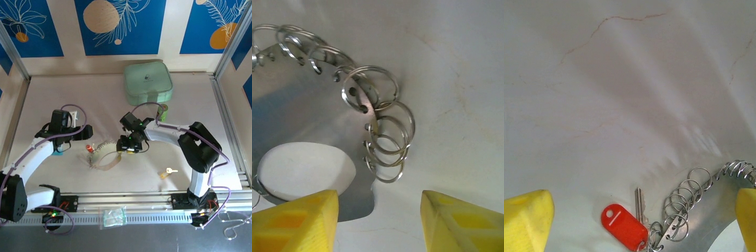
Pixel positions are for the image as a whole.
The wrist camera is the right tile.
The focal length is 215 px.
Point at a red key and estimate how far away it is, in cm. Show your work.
Location: (624, 227)
Edge pixels: (616, 238), (634, 217)
Size in the image = √((634 − 616)² + (238 − 217)²) = 28 px
Real size ≈ 2.2 cm
Distance from the camera = focal length × real size ÷ size in the image = 215 × 2.2 ÷ 28 = 16.9 cm
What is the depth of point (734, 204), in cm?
22.9
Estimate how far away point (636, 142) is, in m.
0.201
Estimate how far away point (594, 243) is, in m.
0.175
